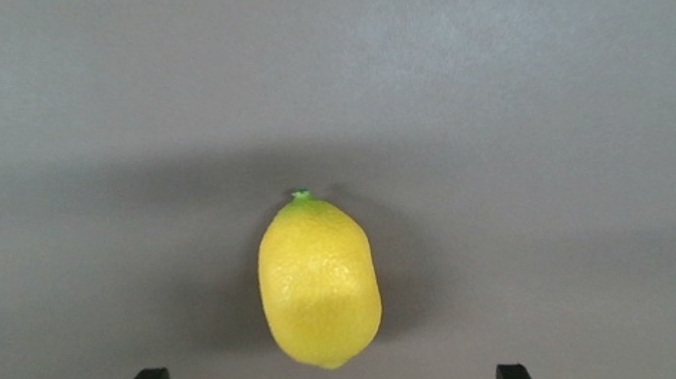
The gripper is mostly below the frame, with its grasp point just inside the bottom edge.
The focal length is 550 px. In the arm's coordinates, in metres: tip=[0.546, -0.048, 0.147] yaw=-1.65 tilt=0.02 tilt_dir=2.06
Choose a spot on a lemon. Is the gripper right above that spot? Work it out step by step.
Lemon: at (315, 270)
Going straight down, the gripper lands at: (350, 268)
Error right in the image ≈ -0.016 m
Error up in the image ≈ 0.000 m
Image right, in the arm's axes = (cos(yaw), sin(yaw)) = (cos(-1.65), sin(-1.65)) = (-0.079, -0.997)
Image up, in the arm's axes = (-sin(yaw), cos(yaw)) = (0.997, -0.079)
Move = error right * image right + error up * image up = -0.016 * (-0.079, -0.997) + 0.000 * (0.997, -0.079) = (0.001, 0.016) m
Goal = tip + move = (0.546, -0.048) + (0.001, 0.016) = (0.547, -0.032) m
Distance to move = sqrt(0.001^2 + 0.016^2) = 0.016 m
Lined up (within 0.02 m)? 0.016 < 0.02, so yes
